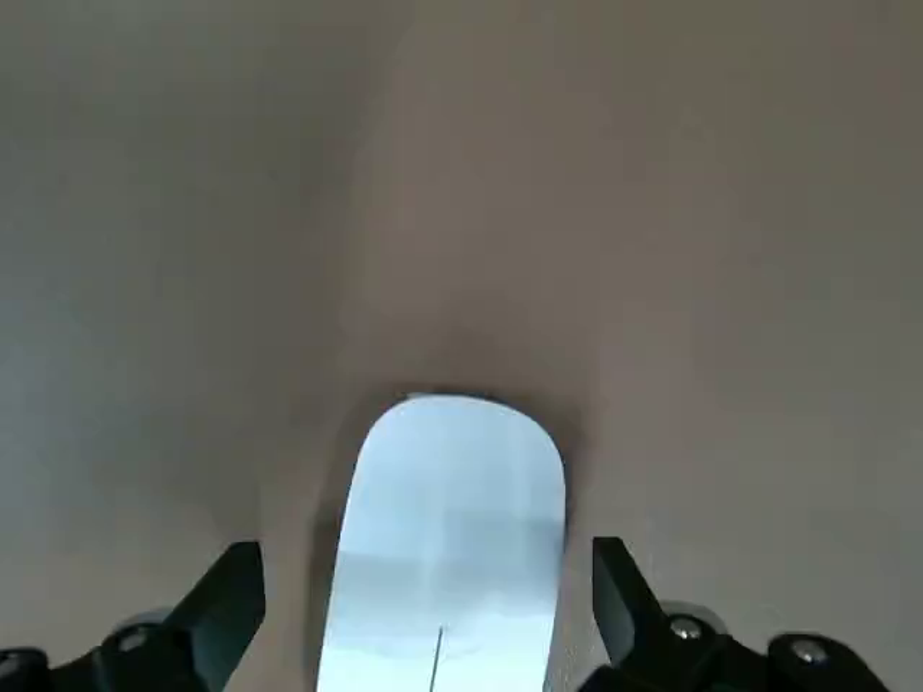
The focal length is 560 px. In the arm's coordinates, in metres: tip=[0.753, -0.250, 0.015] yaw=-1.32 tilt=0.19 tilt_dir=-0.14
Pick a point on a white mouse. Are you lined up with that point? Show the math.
White mouse: pixel (449, 526)
Going straight down, the gripper lands at: (432, 543)
Gap right in the picture ≈ 0.004 m
Gap up in the picture ≈ 0.008 m
Picture right, in the arm's axes = (cos(yaw), sin(yaw)) = (cos(-1.32), sin(-1.32)) = (0.248, -0.969)
Picture up, in the arm's axes = (-sin(yaw), cos(yaw)) = (0.969, 0.248)
Move = gap right * picture right + gap up * picture up = 0.004 * (0.248, -0.969) + 0.008 * (0.969, 0.248) = (0.009, -0.002) m
Target = tip + move = (0.753, -0.250) + (0.009, -0.002) = (0.762, -0.252) m
Distance to move = sqrt(0.009^2 + (-0.002)^2) = 0.009 m
Lined up (within 0.02 m)? 0.009 < 0.02, so yes
